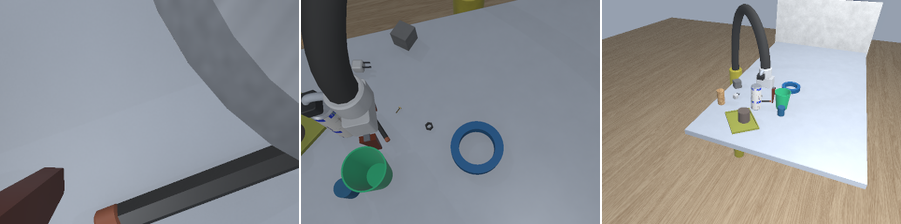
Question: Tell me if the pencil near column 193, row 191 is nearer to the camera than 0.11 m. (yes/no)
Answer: No

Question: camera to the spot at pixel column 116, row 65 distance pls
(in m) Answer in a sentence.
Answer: The picture puts the spot at pixel column 116, row 65 at a depth of 0.171 m.

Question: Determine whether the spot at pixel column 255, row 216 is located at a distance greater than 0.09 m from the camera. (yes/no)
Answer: Yes

